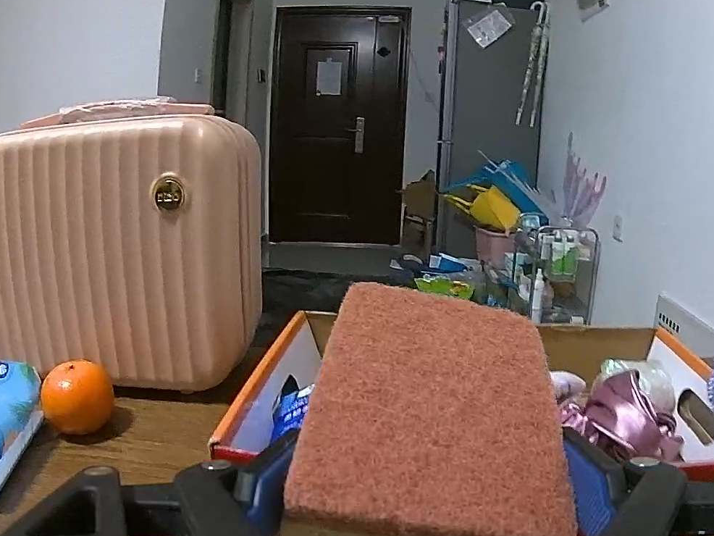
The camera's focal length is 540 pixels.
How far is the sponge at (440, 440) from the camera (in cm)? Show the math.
Real span ≈ 6.5 cm
Opposite edges: (306, 417), (565, 462)
Apparent span = √((565 − 306)² + (462 − 417)²) = 263 px
Distance = focal length × real span / apparent span = 540 × 6.5 / 263 = 13.3 cm
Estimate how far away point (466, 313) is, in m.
0.182
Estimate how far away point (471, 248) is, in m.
2.988
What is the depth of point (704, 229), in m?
1.247
